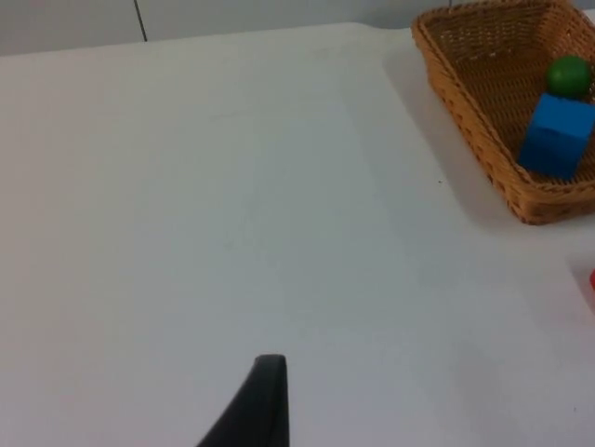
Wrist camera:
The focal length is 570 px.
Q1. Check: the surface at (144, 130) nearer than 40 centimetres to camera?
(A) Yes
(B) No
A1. (B) No

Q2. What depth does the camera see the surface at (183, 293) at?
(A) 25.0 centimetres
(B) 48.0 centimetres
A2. (B) 48.0 centimetres

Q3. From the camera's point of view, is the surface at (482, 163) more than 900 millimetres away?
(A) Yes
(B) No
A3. (B) No

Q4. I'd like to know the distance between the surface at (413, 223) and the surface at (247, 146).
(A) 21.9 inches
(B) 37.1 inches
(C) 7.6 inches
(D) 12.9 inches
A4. (C) 7.6 inches

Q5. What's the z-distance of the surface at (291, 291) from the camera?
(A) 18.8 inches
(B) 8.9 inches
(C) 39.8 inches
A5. (A) 18.8 inches

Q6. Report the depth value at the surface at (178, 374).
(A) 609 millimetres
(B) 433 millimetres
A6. (B) 433 millimetres

